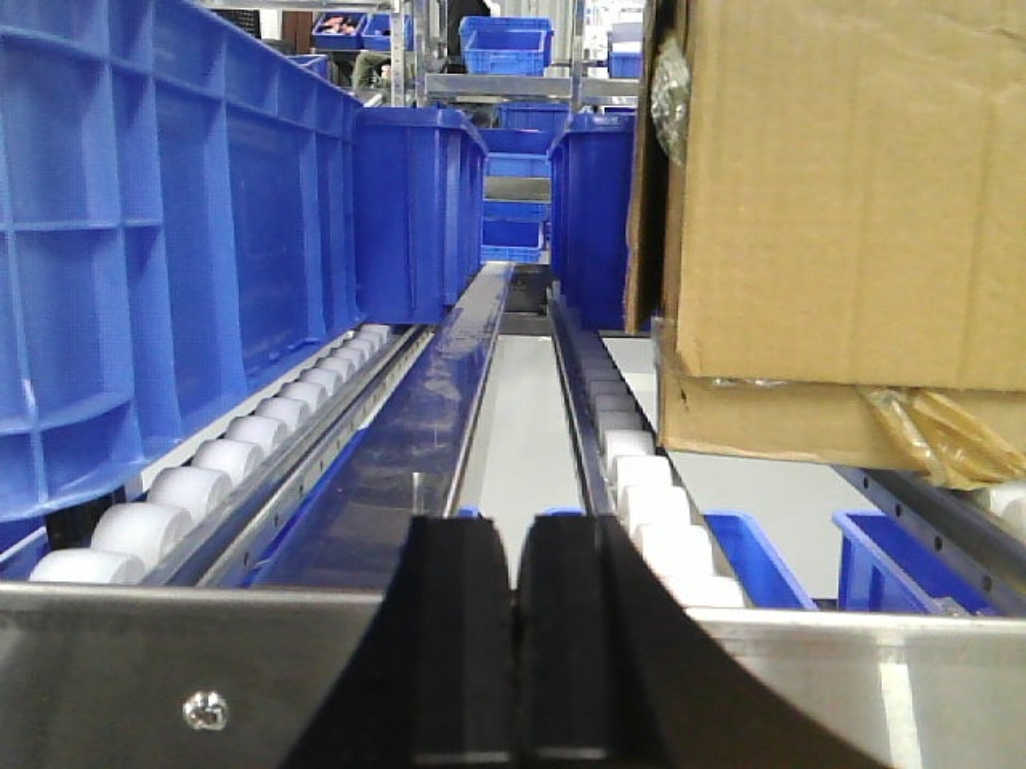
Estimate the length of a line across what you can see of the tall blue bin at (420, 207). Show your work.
True span ≈ 16.8 cm
Opposite edges: (420, 109), (420, 322)
Span in the image = 322 − 109 = 213 px
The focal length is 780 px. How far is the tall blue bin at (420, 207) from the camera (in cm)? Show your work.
Depth = focal length × true span / span in the image = 780 × 16.8 / 213 = 61.5 cm
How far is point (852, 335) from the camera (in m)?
0.30
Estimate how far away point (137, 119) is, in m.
0.26
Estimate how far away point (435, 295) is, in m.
0.65
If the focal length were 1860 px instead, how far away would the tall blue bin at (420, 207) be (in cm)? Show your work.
Depth = focal length × true span / span in the image = 1860 × 16.8 / 213 = 146.7 cm
